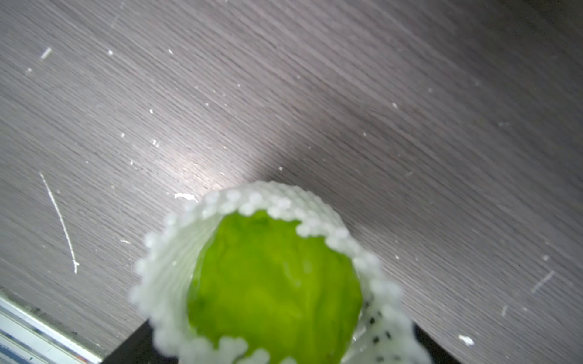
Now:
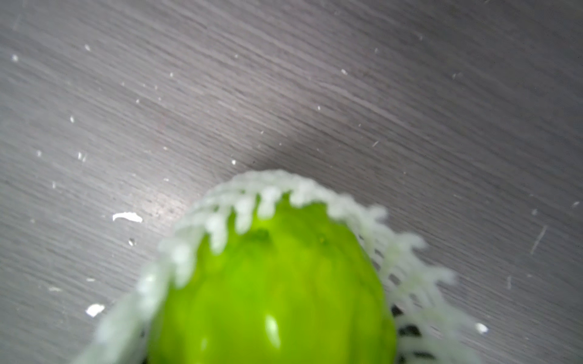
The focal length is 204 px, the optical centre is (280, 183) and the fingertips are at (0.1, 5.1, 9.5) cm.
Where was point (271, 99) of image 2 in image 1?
[323, 119]
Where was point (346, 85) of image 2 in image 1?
[394, 117]
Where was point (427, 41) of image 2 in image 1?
[482, 88]
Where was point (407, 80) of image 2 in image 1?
[453, 121]
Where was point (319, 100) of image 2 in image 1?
[366, 127]
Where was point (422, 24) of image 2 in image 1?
[482, 71]
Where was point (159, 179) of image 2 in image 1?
[216, 172]
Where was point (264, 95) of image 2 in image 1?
[317, 115]
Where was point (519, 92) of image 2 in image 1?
[563, 149]
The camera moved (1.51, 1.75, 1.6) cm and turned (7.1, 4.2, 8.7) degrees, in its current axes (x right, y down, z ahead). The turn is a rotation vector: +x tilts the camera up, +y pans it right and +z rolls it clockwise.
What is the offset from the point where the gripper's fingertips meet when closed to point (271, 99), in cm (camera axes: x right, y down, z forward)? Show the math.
In image 1: (323, 119)
Lens distortion: small
With the camera's turn undone = (323, 119) rotated by (-7.1, -4.2, -8.7) degrees = (299, 142)
Disparity in y = 142 - 99 = 43 px
Pixels from centre = 142 - 183 = -41 px
Depth = (focal length × move down - pixels from centre × move ahead) / disparity = (204 × 1.75 - (-41) × 1.6) / 43 = (357 - (-65.6)) / 43 = 422.6 / 43 = 9.8 cm
Right of the camera ≈ -0.4 cm
Down from the camera ≈ -3.8 cm
Offset = (right, down, depth) - fingertips = (-0.4, -3.8, 9.8) - (0.1, 5.1, 9.5) = (-0.5, -8.9, 0.3) cm
Between the fingers? no
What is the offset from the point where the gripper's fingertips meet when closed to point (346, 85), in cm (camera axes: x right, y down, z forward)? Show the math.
In image 1: (394, 117)
Lens distortion: small
With the camera's turn undone = (394, 117) rotated by (-7.1, -4.2, -8.7) degrees = (363, 132)
Disparity in y = 132 - 85 = 47 px
Pixels from centre = 132 - 183 = -51 px
Depth = (focal length × move down - pixels from centre × move ahead) / disparity = (204 × 1.75 - (-51) × 1.6) / 47 = (357 - (-81.6)) / 47 = 438.6 / 47 = 9.3 cm
Right of the camera ≈ 3.0 cm
Down from the camera ≈ -4.2 cm
Offset = (right, down, depth) - fingertips = (3.0, -4.2, 9.3) - (0.1, 5.1, 9.5) = (2.9, -9.3, -0.2) cm
Between the fingers? no
